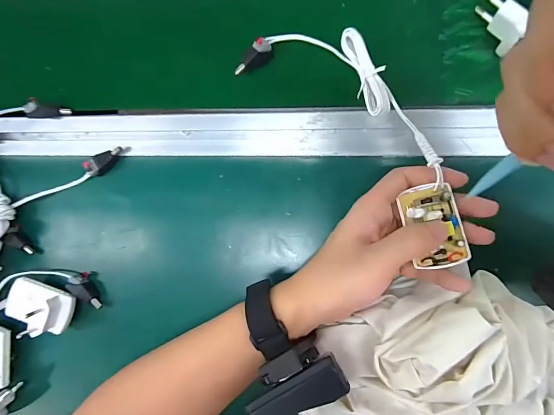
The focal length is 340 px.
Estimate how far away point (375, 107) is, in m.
0.267
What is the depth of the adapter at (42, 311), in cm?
32.1
